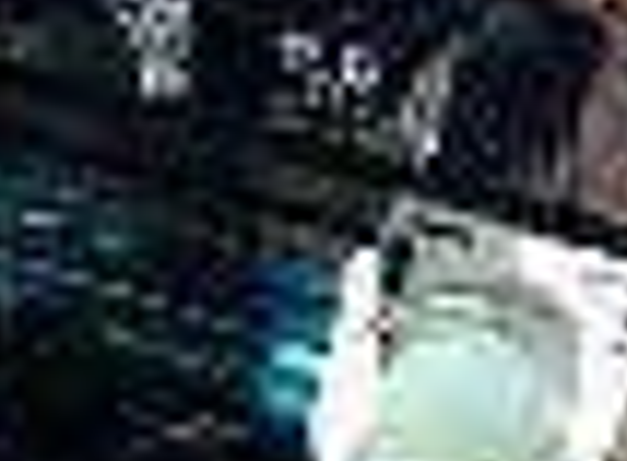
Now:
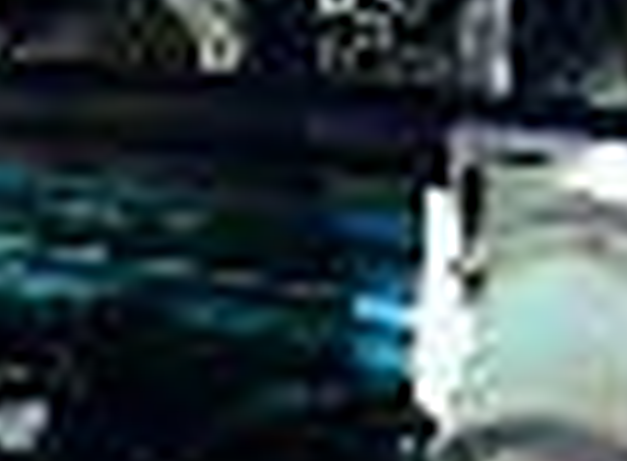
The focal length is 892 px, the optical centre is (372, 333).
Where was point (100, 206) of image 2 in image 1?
[26, 211]
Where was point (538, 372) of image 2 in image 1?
[434, 435]
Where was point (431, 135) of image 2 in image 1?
[362, 196]
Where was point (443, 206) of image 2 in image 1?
[366, 266]
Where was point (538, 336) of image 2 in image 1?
[439, 402]
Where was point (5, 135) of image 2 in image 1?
out of view
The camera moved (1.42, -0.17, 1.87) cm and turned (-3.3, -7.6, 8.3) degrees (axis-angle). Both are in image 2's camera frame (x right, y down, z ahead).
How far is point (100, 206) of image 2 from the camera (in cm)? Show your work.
In image 1: (26, 211)
Lens distortion: too large to triangulate
Depth by eye ≈ 45.5 cm
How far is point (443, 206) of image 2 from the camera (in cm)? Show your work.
In image 1: (366, 266)
Lens distortion: small
Without the rotation = (366, 266) rotated by (3.3, 7.6, -8.3) degrees = (471, 206)
Disparity in x = 471 - 443 = 28 px
Pixels from centre = 471 - 372 = 99 px
Depth = (focal length × move right - pixels from centre × move ahead) / disparity = (892 × 1.42 - 99 × 1.87) / 28 = (1266.64 - 185.13) / 28 = 1081.51 / 28 = 38.6 cm
